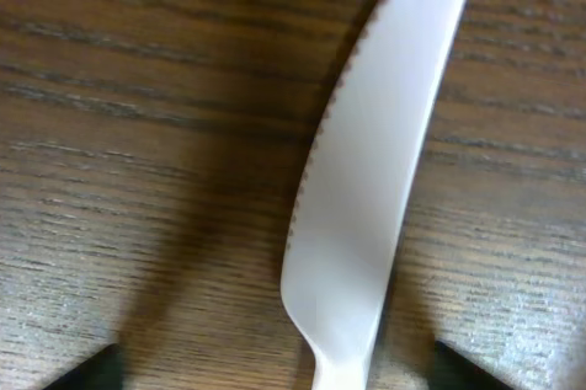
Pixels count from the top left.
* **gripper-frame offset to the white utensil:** Right by 1.5cm, then up by 4.2cm, then forward by 0.1cm
